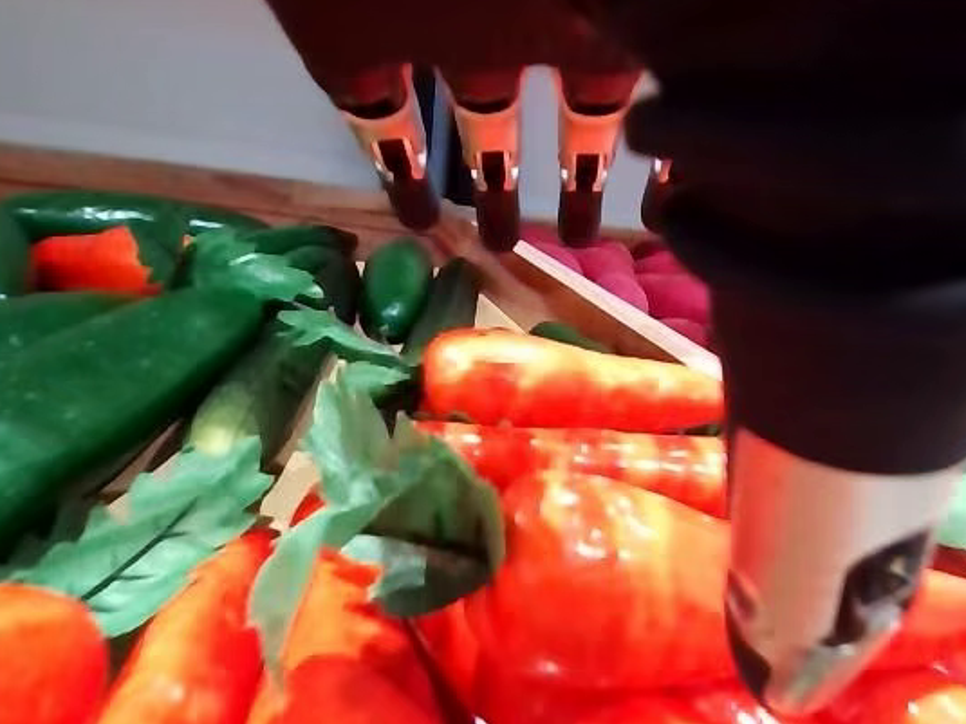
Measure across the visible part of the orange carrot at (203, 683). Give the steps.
Physical size ≈ 2.5 cm
Opposite edges: (138, 645), (248, 709)
Size in the image = √((248 - 138)² + (709 - 645)²) = 127 px
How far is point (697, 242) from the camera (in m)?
0.061
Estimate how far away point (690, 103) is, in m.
0.055
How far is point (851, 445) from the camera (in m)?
0.062
